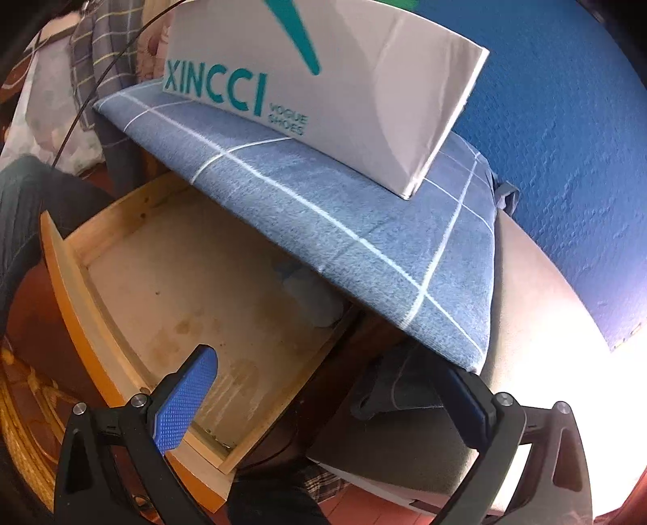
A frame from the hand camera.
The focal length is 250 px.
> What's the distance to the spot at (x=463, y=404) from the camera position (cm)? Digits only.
6.9
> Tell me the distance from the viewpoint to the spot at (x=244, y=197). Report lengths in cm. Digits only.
9.4
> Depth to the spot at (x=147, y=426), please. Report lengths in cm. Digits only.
5.0
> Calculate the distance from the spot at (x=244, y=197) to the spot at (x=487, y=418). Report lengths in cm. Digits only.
12.0
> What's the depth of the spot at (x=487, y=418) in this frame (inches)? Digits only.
2.2
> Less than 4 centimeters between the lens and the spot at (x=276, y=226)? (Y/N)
N
